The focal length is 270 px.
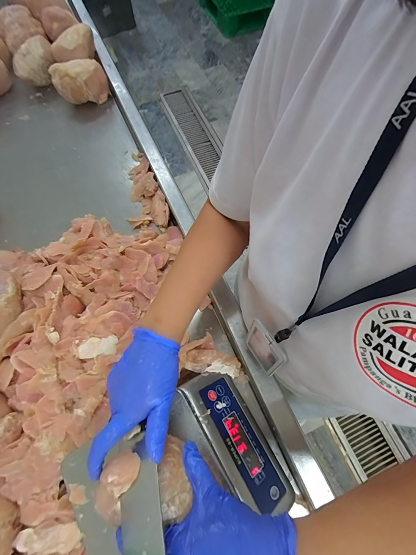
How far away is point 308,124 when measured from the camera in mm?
207

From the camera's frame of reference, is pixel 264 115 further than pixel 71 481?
No

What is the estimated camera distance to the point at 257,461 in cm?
40.2

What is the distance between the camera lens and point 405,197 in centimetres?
15.4

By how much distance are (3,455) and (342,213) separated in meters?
0.547

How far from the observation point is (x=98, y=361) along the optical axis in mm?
452

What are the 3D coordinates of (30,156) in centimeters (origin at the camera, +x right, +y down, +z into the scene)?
(-48.3, -32.8, 72.8)

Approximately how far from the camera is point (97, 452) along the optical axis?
0.274 meters

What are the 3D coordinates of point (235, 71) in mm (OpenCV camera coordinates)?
(216, -1630, 2118)

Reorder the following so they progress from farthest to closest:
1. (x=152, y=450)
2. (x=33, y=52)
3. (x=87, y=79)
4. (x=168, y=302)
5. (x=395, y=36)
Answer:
1. (x=33, y=52)
2. (x=87, y=79)
3. (x=168, y=302)
4. (x=152, y=450)
5. (x=395, y=36)

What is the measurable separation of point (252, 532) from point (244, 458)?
171mm

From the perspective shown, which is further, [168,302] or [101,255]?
[101,255]

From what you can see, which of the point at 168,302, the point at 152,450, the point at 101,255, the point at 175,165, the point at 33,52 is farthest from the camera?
the point at 175,165

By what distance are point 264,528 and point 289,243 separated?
25.3cm

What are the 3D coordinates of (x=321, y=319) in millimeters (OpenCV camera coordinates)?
(102, 38, 241)

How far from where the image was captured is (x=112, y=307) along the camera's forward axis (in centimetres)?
51.2

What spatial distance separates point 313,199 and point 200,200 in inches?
60.85

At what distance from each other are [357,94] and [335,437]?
1376 mm

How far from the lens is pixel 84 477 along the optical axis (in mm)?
350

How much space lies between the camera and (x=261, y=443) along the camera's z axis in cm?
43.1

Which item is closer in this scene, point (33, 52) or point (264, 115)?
point (264, 115)

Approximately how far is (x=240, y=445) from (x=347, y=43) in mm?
470

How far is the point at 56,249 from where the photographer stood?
0.535 metres
